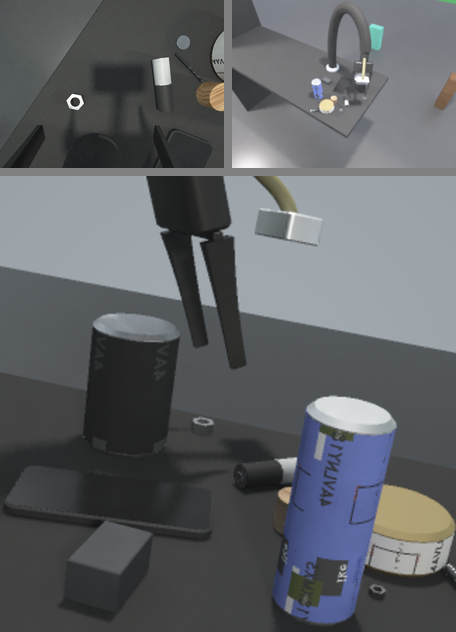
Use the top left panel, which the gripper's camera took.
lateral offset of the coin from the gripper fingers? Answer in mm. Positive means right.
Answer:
108
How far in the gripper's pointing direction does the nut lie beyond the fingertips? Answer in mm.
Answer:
72
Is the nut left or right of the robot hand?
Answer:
left
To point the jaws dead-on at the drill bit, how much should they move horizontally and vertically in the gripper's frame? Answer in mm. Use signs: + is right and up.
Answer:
117, 20
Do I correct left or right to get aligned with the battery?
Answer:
right
